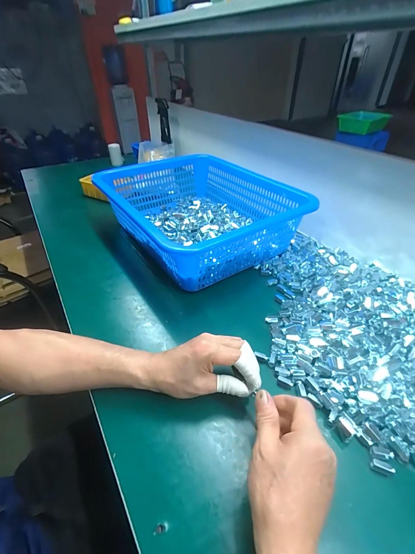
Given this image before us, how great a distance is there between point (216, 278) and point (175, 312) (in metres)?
0.108

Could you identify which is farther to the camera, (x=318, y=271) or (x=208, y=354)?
(x=318, y=271)

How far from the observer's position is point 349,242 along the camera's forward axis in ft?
2.015

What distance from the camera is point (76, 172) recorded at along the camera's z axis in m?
1.095

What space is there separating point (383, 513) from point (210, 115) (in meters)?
1.022

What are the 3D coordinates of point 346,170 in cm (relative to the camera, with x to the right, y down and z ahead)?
(32.1, -24.7, 63.6)

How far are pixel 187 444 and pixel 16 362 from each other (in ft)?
0.746

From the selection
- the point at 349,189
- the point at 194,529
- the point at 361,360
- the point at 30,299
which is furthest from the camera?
the point at 30,299

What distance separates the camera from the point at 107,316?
499 mm

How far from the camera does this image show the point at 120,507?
417 millimetres

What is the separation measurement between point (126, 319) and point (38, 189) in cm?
78.6

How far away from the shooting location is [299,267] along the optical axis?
22.75 inches

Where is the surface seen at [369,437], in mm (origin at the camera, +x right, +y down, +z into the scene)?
(190, 187, 321)

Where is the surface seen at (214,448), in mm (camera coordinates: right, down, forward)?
(8, 200, 322)

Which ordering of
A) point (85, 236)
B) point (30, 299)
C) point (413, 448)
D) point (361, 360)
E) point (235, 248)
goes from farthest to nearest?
1. point (30, 299)
2. point (85, 236)
3. point (235, 248)
4. point (361, 360)
5. point (413, 448)

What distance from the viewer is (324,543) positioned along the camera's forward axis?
259 mm

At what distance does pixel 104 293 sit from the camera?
54.1 centimetres

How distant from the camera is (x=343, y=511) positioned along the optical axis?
0.278 meters

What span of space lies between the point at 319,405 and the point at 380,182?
1.514ft

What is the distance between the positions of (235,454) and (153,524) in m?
0.105

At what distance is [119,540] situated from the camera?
38.8cm

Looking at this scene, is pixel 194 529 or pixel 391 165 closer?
pixel 194 529

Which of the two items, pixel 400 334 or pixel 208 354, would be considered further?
pixel 400 334
